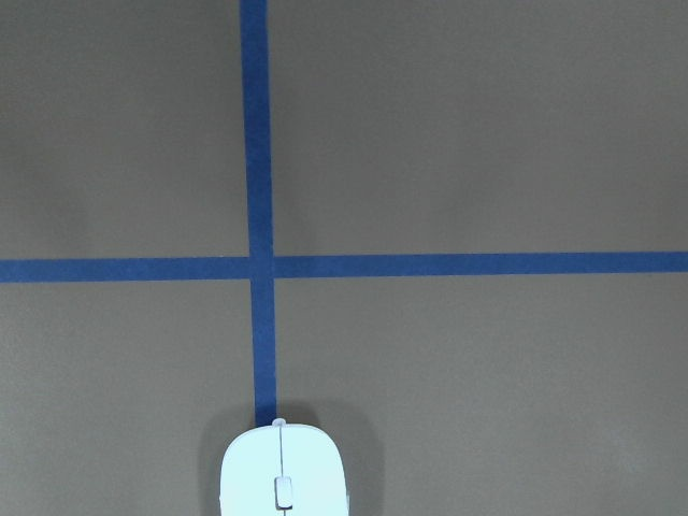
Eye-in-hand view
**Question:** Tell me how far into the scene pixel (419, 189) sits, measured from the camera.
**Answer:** 20.8cm

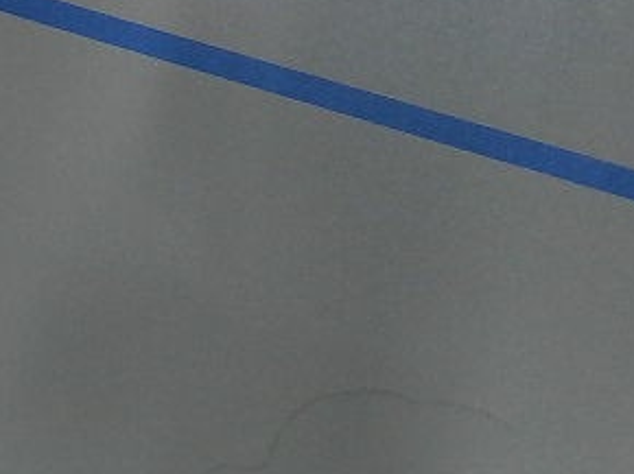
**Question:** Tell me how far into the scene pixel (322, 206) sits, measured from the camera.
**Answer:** 35.9cm

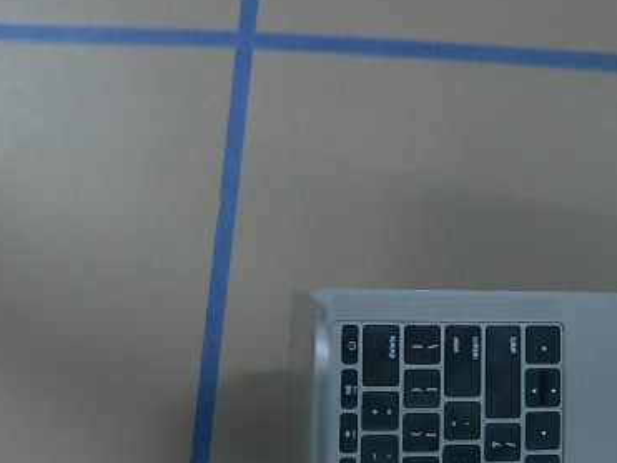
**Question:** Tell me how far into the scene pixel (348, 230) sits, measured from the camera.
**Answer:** 42.1cm

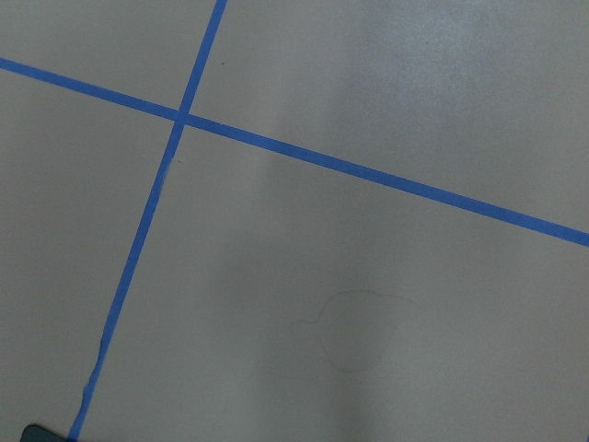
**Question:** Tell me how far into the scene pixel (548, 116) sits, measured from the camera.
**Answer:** 34.3cm

